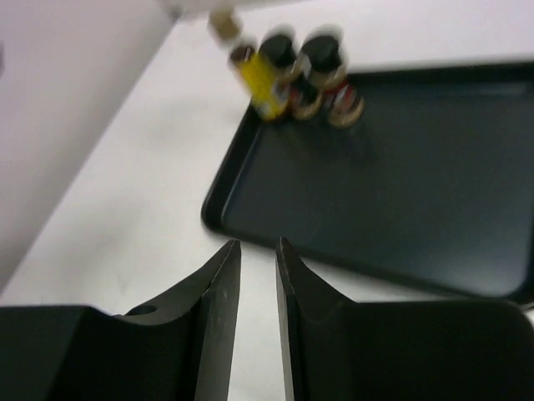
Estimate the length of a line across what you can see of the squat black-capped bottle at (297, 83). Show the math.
Physical span ≈ 10.9 cm
Opposite edges: (272, 34), (313, 114)
Apparent span = √((313 - 272)² + (114 - 34)²) = 90 px
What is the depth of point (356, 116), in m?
0.381
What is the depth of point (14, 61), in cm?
56.3
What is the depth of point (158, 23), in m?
0.769
